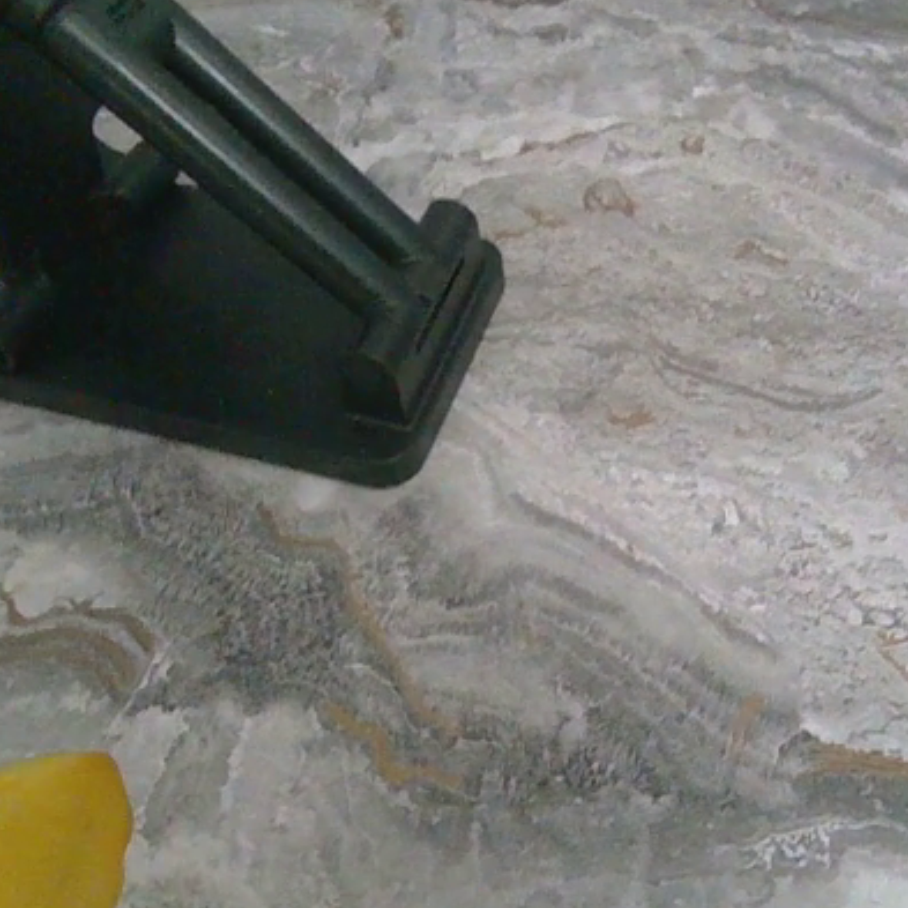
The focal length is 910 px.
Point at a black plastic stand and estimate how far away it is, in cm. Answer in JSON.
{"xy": [206, 255], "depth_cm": 21.1}
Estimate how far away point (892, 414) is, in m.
0.196
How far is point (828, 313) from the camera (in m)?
0.215
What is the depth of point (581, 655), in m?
0.164
